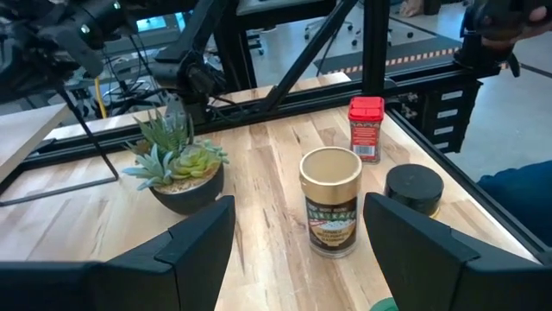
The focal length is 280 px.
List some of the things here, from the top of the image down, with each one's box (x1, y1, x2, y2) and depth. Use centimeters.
- red spice container: [348, 97, 385, 163]; 38.6 cm
- potted succulent plant: [123, 110, 229, 215]; 34.6 cm
- gold-lidded glass jar: [299, 147, 362, 258]; 28.6 cm
- black round lid jar: [385, 164, 444, 216]; 22.6 cm

